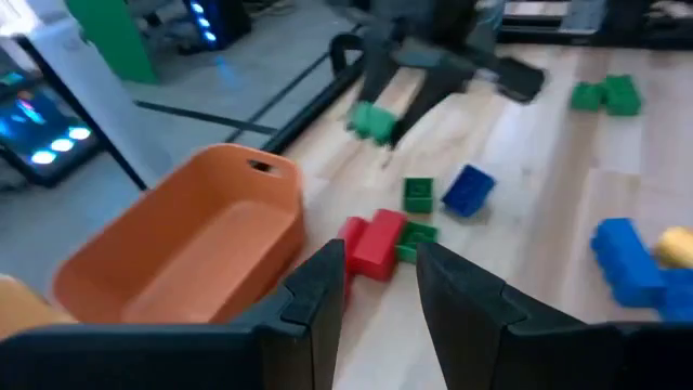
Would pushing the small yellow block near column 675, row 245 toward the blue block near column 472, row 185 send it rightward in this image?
no

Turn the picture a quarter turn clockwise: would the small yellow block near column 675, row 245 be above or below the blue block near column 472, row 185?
below

